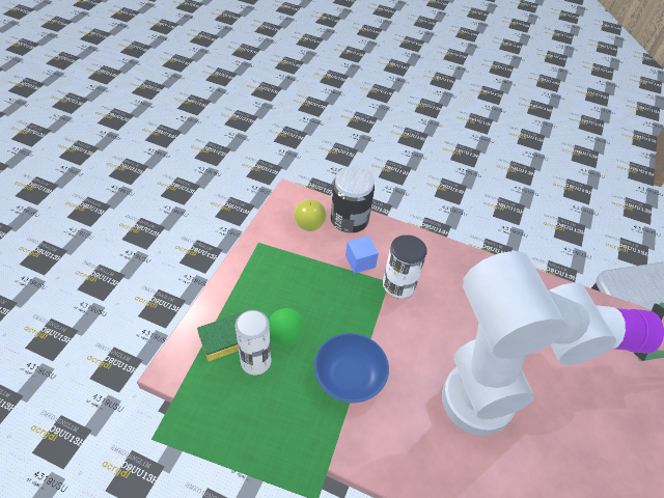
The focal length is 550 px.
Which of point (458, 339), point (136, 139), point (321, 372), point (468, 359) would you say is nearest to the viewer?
point (468, 359)

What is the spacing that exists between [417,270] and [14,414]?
1.439 metres

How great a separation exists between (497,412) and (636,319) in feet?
0.906

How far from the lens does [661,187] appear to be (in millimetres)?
2550

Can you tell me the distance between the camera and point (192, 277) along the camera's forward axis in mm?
2080

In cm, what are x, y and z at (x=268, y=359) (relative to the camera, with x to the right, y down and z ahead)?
(-10.8, 18.8, 93.3)

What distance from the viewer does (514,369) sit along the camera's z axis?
0.770 meters

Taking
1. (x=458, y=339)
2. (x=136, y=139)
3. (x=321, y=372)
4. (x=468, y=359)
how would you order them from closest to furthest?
(x=468, y=359) → (x=321, y=372) → (x=458, y=339) → (x=136, y=139)

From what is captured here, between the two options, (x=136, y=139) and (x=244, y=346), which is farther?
(x=136, y=139)

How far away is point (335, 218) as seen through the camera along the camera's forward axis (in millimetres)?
1149

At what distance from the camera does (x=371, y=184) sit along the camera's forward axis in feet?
3.574

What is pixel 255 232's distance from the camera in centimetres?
115.4

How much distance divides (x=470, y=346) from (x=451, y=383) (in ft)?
0.327

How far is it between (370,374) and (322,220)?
1.106 ft

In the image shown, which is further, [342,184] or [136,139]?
[136,139]

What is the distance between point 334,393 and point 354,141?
1.856 meters

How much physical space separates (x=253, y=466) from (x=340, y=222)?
1.663 ft

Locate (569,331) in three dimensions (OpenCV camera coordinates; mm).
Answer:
(337, 117, 781)

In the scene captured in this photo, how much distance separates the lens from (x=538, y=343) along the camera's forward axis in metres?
0.676

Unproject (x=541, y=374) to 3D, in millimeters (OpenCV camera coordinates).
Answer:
(376, 225, 990)

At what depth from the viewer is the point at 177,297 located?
202.3 cm

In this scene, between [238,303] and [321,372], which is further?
[238,303]

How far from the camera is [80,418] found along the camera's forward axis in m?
1.725
